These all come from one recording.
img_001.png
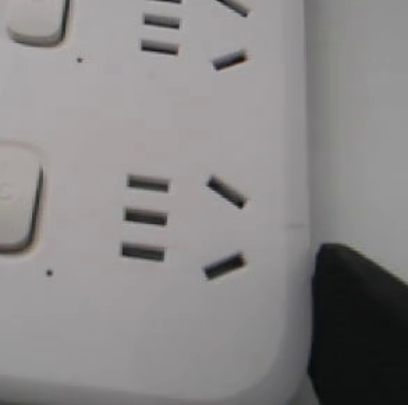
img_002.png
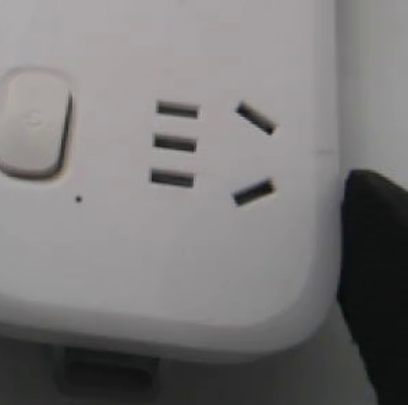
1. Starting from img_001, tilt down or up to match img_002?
down
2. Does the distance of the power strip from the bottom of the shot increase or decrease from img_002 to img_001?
decrease
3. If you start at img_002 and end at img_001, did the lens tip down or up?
up
